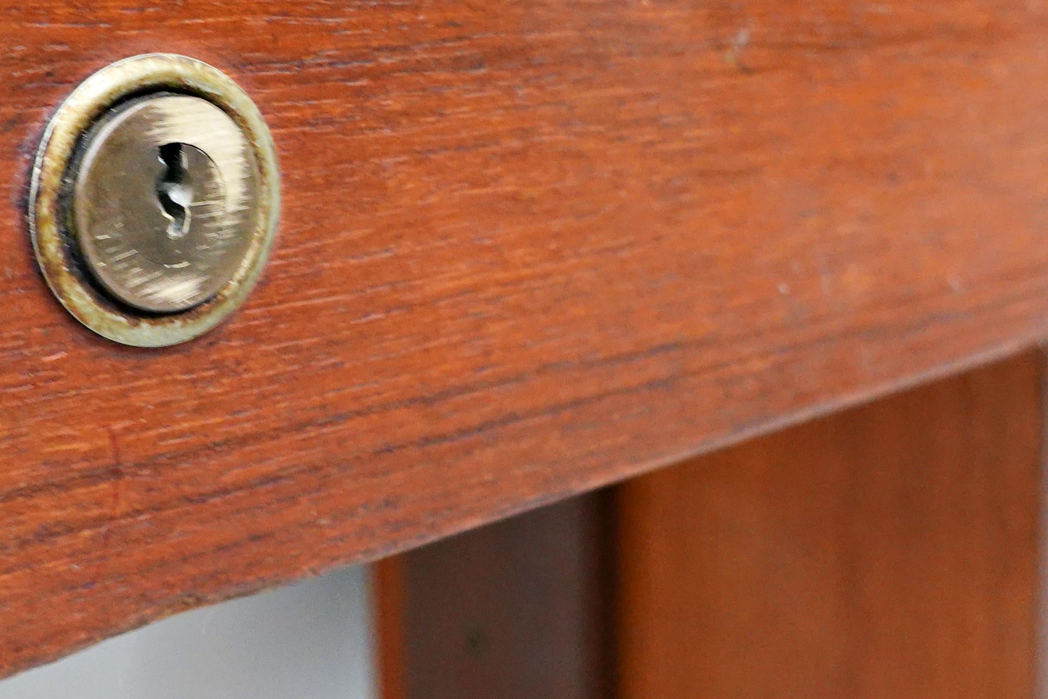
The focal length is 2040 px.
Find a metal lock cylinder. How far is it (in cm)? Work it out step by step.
Pixel: (154, 199)
Edges: (137, 347), (173, 57)
Size in the image = sqrt((173 - 137)^2 + (347 - 57)^2) = 292 px
True size: about 2.3 cm
Depth = focal length * true size / size in the image = 2040 * 2.3 / 292 = 16.1 cm
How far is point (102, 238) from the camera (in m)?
0.159
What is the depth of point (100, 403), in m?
0.161
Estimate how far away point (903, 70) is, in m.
0.210
